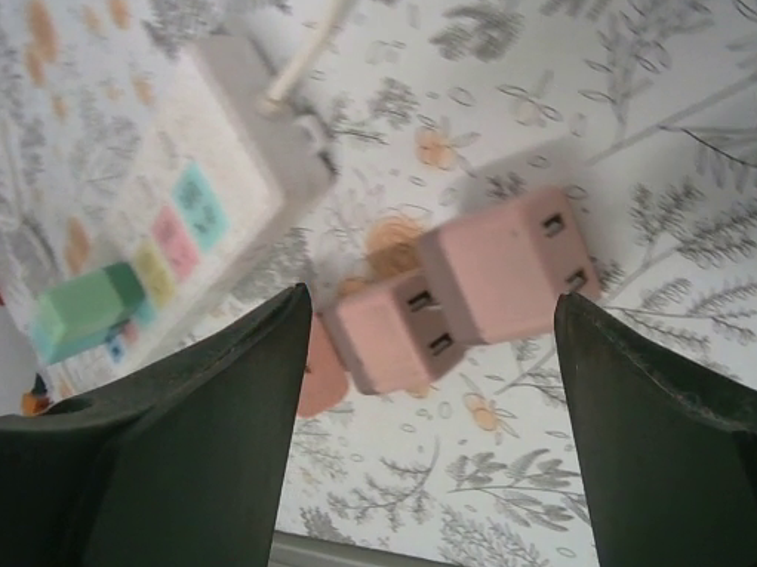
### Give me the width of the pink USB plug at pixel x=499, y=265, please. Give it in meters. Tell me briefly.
The pink USB plug at pixel x=499, y=265: about 0.049 m.

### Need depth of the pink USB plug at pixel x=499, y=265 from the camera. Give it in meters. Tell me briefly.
Somewhere near 0.169 m.

